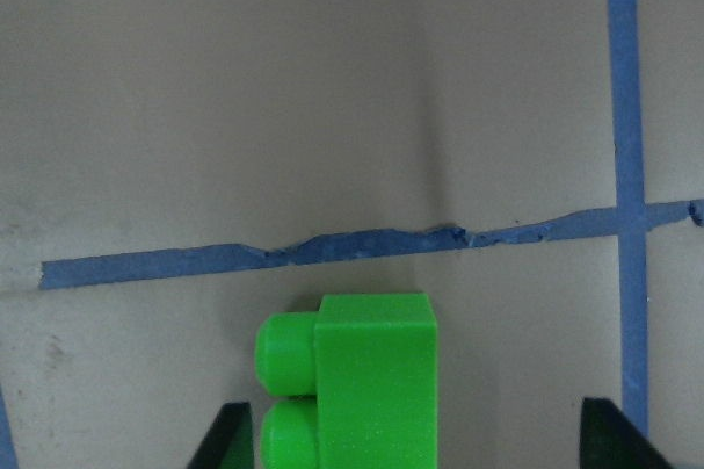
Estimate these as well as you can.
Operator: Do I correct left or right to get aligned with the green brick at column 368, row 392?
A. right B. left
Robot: B
